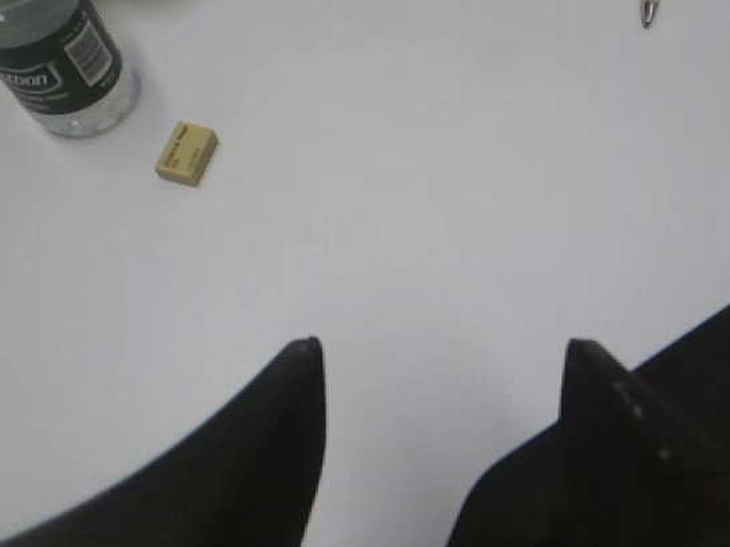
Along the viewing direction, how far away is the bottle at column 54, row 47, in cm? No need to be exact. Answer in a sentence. In camera coordinates, the bottle at column 54, row 47 has a depth of 32 cm.
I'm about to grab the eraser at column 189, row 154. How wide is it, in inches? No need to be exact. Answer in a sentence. Measured across, the eraser at column 189, row 154 comes to 1 in.
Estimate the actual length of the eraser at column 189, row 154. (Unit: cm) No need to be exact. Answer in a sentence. The real-world length of the eraser at column 189, row 154 comes to approximately 3 cm.
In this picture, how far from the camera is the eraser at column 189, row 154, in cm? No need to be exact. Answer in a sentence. The eraser at column 189, row 154 is at a depth of 36 cm.
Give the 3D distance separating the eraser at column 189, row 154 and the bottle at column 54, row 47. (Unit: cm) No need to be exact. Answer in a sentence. Going straight from the eraser at column 189, row 154 to the bottle at column 54, row 47 covers 8 cm.
